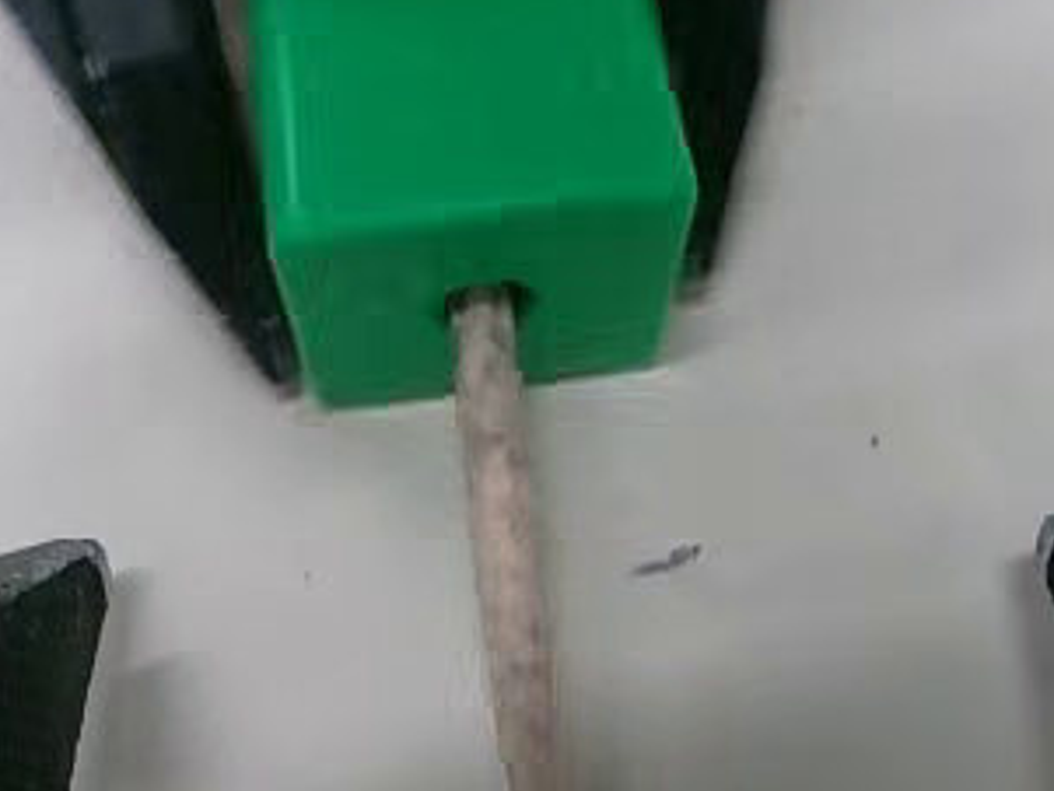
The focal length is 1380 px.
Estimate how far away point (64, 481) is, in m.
0.111
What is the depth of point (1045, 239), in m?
0.116
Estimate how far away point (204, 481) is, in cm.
11.1
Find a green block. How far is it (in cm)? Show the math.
Position in the image: (456, 43)
Edges: (263, 161), (673, 107)
Apparent size = sqrt((673 - 263)^2 + (161 - 107)^2) = 414 px
Physical size ≈ 2.7 cm
Distance = focal length * physical size / apparent size = 1380 * 2.7 / 414 = 9.0 cm
